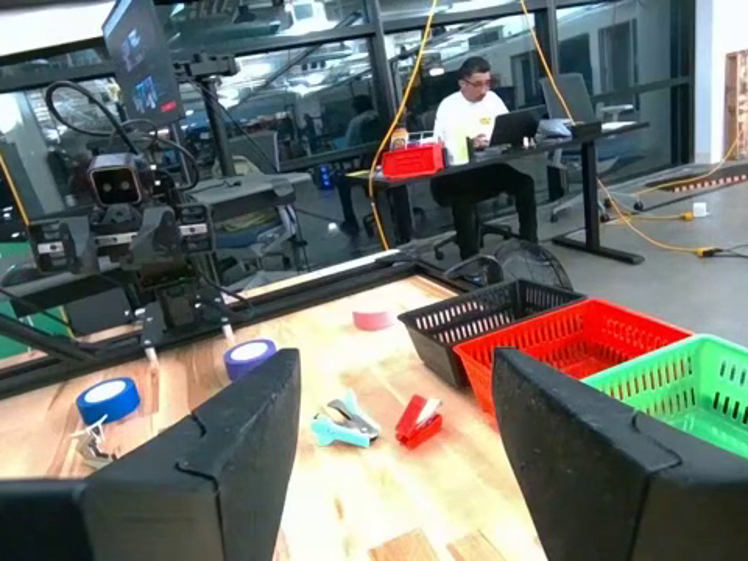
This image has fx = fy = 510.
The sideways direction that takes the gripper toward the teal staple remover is left.
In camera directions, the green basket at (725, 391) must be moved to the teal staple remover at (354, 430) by 26 centimetres left, 5 centimetres down and 7 centimetres forward.
